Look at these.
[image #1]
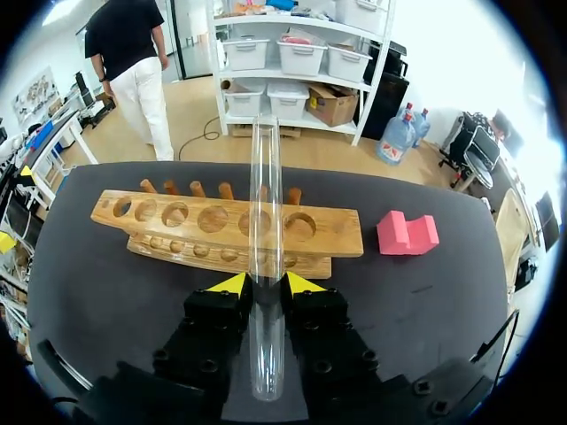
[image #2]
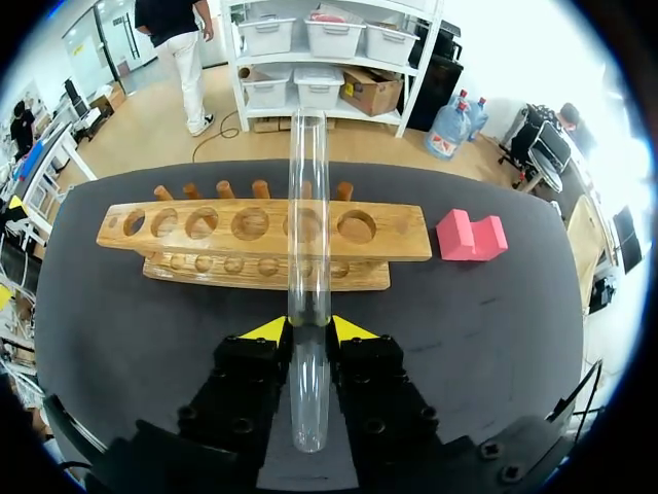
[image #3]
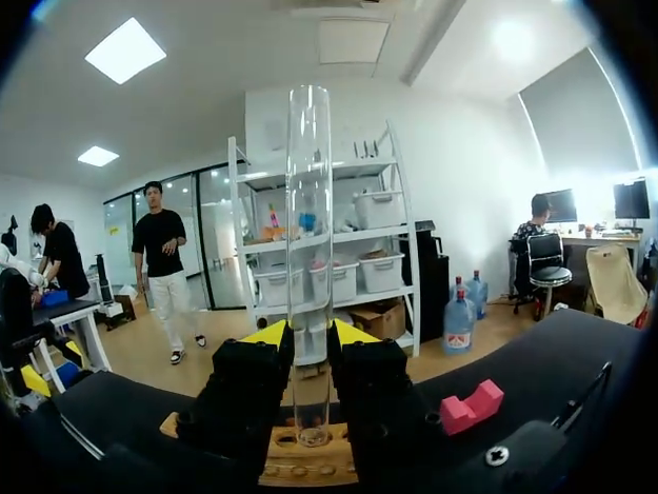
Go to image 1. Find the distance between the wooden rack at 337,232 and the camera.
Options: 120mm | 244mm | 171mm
120mm
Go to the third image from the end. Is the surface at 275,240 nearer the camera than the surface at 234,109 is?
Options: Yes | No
Yes
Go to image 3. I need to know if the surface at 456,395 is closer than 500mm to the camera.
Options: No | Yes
Yes
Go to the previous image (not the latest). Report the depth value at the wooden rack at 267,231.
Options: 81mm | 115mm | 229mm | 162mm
115mm
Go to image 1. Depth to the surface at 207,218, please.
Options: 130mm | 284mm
130mm
